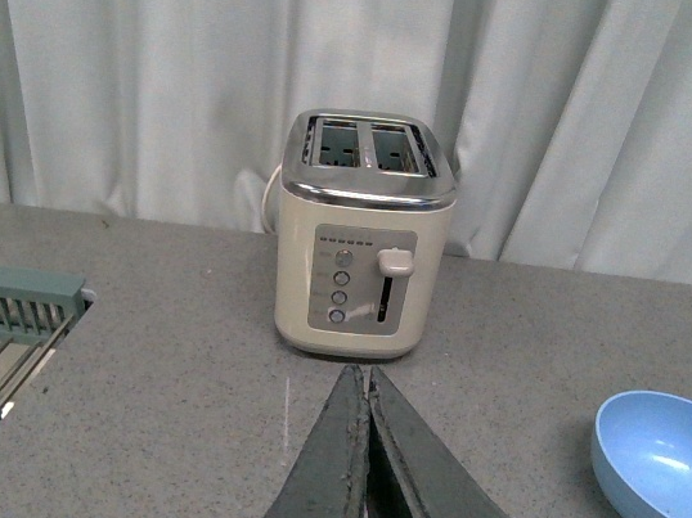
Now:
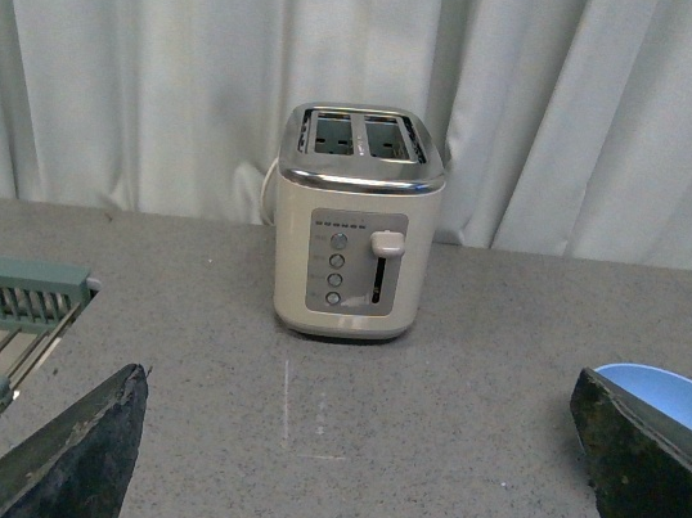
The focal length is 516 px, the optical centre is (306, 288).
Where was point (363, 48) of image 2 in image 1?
[370, 53]
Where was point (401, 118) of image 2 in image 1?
[410, 127]
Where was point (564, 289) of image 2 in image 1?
[574, 305]
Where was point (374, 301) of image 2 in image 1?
[380, 320]
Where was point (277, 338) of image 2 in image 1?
[277, 356]
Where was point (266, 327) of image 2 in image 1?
[267, 343]
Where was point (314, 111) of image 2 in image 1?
[319, 118]
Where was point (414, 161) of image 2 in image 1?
[424, 174]
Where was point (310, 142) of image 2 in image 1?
[315, 152]
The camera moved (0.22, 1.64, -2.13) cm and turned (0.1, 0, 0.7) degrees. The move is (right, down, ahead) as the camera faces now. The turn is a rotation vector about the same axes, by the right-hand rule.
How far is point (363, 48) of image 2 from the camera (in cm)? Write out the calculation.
In image 1: (370, 53)
Lens distortion: small
Corrected for the turn = (370, 53) rotated by (-0.1, 0, -0.7) degrees = (367, 53)
Shift in y = 53 − 48 = 5 px, too small to triangulate
Depth ≈ 60.8 cm
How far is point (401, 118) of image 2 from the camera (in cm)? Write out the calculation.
In image 1: (410, 127)
Lens distortion: small
Corrected for the turn = (410, 127) rotated by (-0.1, 0, -0.7) degrees = (408, 127)
Shift in y = 127 − 118 = 9 px, too small to triangulate
Depth ≈ 57.5 cm
